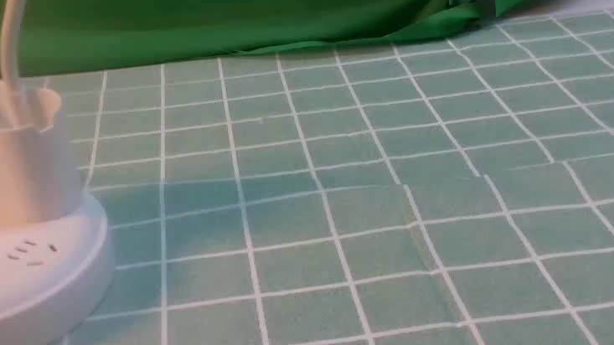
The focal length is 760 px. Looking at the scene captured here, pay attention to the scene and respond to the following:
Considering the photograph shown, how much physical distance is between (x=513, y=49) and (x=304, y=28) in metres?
0.17

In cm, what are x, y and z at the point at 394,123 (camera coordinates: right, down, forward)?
(6.0, -3.3, 52.3)

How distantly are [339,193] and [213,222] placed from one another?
0.256ft

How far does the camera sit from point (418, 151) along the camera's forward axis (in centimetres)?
49.1

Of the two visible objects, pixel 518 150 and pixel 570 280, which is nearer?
pixel 570 280

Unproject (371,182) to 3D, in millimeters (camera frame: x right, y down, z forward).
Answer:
(39, 6, 463)

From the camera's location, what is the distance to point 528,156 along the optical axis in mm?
479

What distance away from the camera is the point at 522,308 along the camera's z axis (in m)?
0.36

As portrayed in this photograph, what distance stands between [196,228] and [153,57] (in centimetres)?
24.6

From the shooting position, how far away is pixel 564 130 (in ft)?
1.65

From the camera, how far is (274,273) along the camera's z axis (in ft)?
1.30

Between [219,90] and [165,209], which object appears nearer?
[165,209]

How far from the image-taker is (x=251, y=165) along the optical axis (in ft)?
1.60

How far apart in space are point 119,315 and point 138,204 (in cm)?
9.8

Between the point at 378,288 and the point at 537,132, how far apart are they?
0.612ft

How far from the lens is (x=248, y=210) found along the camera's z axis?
0.45 m

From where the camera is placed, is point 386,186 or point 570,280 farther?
point 386,186

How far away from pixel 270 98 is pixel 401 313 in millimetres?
247

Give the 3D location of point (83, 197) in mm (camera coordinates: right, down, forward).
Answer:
(-122, 13, 410)

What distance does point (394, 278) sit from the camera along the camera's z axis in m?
0.39

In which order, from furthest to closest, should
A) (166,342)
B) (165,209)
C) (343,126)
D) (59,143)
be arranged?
(343,126) > (165,209) > (59,143) > (166,342)

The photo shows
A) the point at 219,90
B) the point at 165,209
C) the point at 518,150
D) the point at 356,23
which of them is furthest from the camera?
the point at 356,23

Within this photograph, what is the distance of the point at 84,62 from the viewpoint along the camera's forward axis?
0.63 meters
